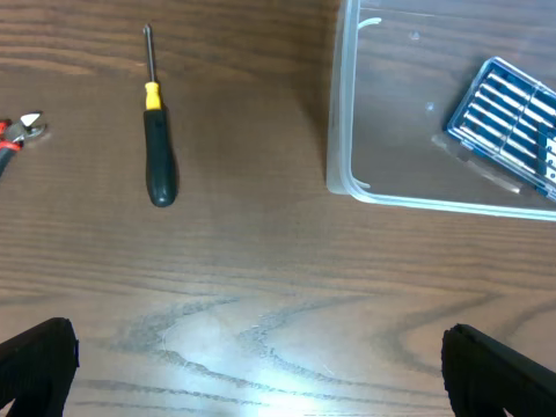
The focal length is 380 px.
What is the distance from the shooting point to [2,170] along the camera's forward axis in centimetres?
29.4

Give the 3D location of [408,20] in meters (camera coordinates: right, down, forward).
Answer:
(0.112, -0.163, 0.329)

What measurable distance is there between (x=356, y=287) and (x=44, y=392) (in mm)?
266

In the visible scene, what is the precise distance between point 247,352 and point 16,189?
23.1 cm

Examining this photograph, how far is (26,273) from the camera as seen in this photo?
0.294 metres

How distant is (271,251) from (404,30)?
22.2 centimetres

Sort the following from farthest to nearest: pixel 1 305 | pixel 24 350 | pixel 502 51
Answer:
pixel 502 51
pixel 1 305
pixel 24 350

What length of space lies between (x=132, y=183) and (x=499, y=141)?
1.033ft

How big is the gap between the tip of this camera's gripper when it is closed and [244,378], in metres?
0.239

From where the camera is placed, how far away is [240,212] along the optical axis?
0.312 meters

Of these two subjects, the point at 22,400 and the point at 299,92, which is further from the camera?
the point at 299,92

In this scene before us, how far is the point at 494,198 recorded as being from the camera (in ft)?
1.091

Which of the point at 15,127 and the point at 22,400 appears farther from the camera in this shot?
the point at 15,127

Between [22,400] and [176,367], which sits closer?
[22,400]

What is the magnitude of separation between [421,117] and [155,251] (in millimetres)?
251

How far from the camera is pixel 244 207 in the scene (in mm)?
312

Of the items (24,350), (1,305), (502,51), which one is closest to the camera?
(24,350)

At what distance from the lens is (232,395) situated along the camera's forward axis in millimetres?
307

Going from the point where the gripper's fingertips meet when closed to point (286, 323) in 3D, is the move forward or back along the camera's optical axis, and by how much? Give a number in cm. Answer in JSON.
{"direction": "forward", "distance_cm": 21.8}

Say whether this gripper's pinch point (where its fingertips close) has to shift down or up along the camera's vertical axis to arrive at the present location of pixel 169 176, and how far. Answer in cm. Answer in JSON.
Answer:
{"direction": "up", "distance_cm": 6.0}

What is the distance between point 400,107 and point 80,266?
0.299 meters

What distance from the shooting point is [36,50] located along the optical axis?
11.78 inches

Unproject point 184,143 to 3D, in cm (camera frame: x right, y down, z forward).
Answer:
(-7.8, -5.4, 30.9)

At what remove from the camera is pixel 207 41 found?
0.313 metres

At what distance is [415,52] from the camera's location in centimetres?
32.9

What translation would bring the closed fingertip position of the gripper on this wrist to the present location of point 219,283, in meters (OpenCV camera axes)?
(-0.043, 0.028, 0.214)

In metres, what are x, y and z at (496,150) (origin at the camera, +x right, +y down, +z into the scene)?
(0.188, -0.051, 0.332)
